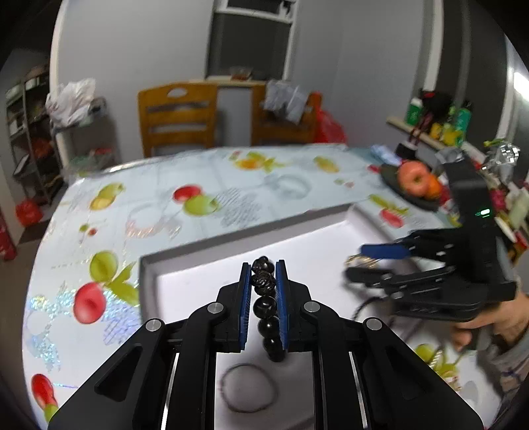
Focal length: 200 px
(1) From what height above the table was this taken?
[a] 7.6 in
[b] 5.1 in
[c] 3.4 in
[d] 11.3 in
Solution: [a]
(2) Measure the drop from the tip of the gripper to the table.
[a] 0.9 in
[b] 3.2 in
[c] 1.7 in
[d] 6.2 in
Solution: [b]
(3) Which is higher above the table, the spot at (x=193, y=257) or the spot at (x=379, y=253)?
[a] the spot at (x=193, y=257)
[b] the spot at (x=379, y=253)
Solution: [b]
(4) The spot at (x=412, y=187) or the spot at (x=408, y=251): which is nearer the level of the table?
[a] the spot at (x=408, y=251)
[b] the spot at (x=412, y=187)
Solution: [b]
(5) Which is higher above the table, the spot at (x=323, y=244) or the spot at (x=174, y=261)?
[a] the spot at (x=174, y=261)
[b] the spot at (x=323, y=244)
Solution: [a]
